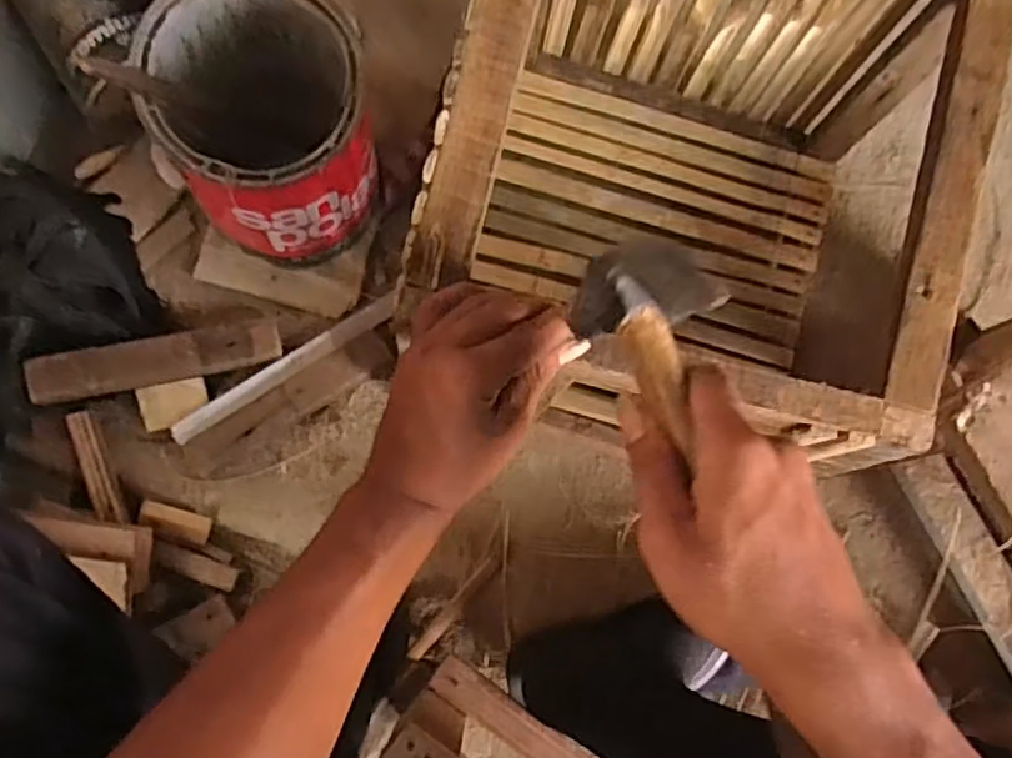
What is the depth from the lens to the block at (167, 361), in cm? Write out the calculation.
Opposite edges: (27, 386), (280, 337)
True size across the view ≈ 21.1 cm
Apparent size = sqrt((280 - 27)^2 + (386 - 337)^2) = 258 px
Focal length ≈ 790 px
Depth = focal length * true size / apparent size = 790 * 21.1 / 258 = 64.6 cm
